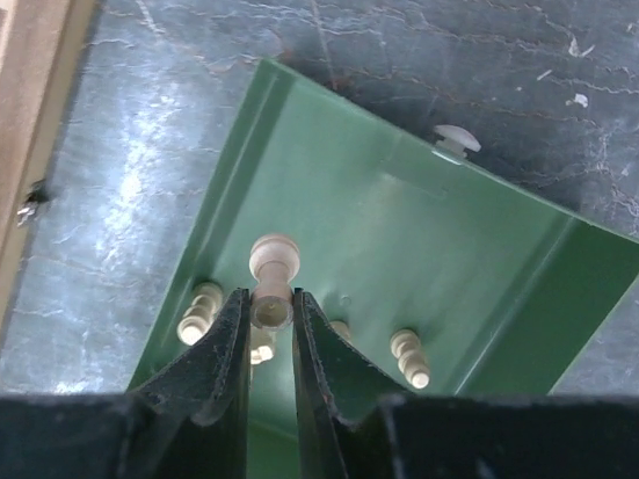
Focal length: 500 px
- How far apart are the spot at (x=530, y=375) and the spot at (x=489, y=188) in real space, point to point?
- 9.7 centimetres
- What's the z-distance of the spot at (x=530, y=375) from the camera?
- 25.6 centimetres
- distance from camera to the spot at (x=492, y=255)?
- 28.1 centimetres
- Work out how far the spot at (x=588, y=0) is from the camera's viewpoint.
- 24.7 centimetres
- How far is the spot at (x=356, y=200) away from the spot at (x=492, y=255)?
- 8.1 centimetres
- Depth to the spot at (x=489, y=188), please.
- 27.0 centimetres
